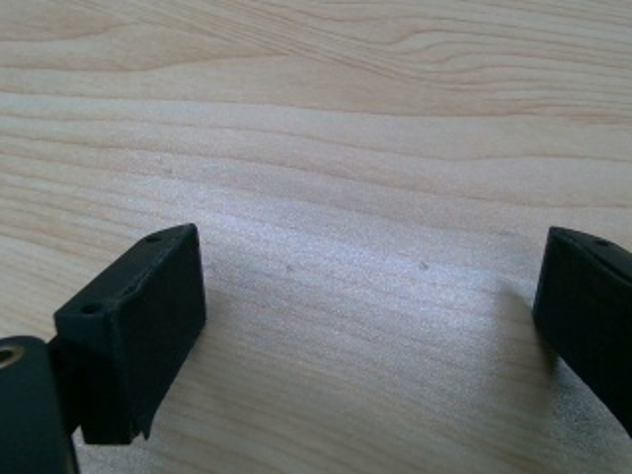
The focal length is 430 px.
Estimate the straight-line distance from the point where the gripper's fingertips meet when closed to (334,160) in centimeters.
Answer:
3.1

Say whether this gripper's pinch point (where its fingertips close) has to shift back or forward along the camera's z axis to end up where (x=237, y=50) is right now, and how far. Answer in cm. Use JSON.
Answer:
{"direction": "forward", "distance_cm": 3.2}

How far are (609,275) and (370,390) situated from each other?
2.03 inches

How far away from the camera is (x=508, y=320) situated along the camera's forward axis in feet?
0.323

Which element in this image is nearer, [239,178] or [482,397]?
[482,397]

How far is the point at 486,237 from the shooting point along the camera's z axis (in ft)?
0.357

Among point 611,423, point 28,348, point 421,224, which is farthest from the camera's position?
point 421,224

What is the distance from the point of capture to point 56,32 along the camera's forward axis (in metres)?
0.151

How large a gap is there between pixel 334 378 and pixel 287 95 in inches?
3.37

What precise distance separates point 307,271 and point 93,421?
55 mm

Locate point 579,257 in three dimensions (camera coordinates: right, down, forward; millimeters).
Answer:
(47, 4, 75)

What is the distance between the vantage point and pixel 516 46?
0.141 meters

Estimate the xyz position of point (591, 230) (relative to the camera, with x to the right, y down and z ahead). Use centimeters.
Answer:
(7.2, -0.2, 10.9)

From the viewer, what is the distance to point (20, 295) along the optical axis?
0.349 feet

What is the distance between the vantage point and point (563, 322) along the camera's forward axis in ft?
0.258

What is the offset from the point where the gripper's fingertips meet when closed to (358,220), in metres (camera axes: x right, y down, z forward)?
(-0.003, -0.011, 0.000)

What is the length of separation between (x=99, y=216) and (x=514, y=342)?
10.9cm

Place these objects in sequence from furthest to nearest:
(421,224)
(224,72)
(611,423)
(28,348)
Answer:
1. (224,72)
2. (421,224)
3. (611,423)
4. (28,348)

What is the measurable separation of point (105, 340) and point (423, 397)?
0.064m

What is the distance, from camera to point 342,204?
0.115 m

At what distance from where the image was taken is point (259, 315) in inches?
4.00

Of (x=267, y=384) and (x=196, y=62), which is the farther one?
(x=196, y=62)

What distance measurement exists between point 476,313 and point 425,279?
0.047 feet

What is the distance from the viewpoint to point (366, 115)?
0.129m

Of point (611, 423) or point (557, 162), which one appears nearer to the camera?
point (611, 423)

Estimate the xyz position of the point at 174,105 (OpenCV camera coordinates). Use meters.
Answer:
(-0.043, -0.040, 0.133)

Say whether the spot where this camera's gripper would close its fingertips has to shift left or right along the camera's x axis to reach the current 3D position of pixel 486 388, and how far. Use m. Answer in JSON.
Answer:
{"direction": "right", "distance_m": 0.023}
